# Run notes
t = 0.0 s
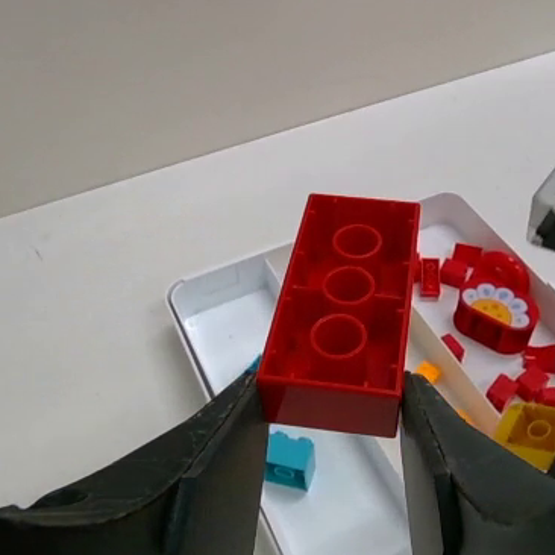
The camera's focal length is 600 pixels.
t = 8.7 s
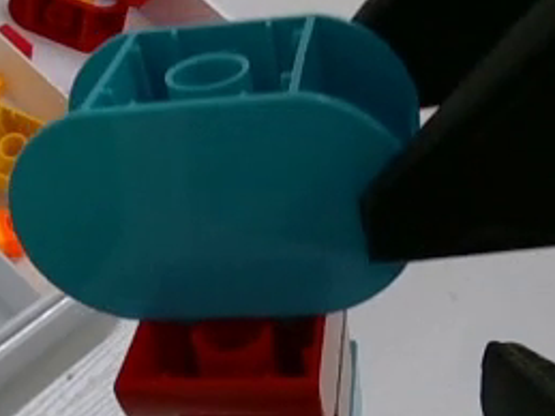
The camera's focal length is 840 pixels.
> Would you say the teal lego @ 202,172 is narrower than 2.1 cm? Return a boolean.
false
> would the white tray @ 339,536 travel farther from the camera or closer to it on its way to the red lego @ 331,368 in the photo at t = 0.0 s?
closer
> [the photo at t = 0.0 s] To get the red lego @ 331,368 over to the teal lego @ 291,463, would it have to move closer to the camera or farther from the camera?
farther
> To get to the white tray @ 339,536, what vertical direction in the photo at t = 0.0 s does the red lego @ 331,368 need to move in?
down
